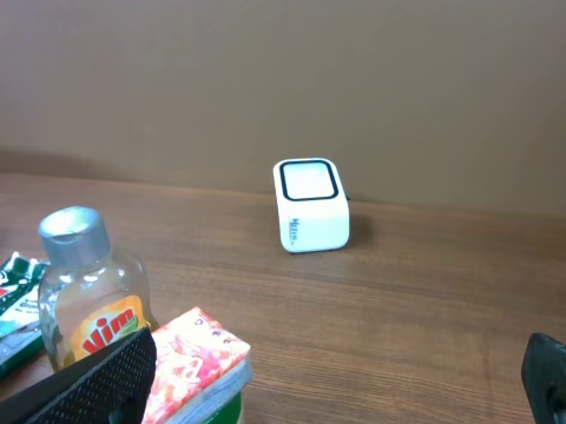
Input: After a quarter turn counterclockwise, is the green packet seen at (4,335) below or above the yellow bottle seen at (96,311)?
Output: below
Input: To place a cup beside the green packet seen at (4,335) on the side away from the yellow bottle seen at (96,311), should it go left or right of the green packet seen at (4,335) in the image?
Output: left
